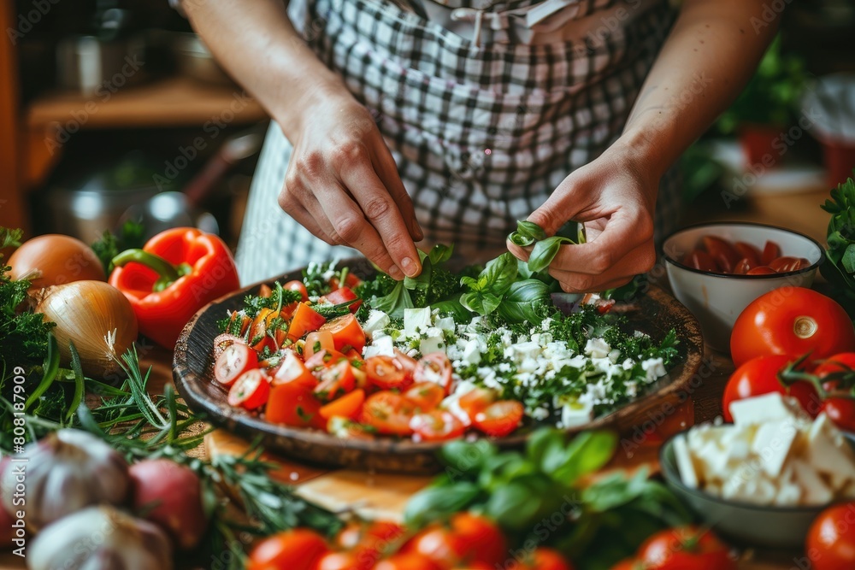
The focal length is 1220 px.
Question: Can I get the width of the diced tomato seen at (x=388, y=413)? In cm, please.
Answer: 2.8 cm

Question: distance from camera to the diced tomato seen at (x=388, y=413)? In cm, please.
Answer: 71.6 cm

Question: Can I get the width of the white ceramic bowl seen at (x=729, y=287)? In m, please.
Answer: 0.107 m

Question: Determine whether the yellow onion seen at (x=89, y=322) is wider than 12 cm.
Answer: no

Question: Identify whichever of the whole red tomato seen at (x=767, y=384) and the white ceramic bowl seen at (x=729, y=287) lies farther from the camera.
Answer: the white ceramic bowl

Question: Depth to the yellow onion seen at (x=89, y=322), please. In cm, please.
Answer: 82.3 cm

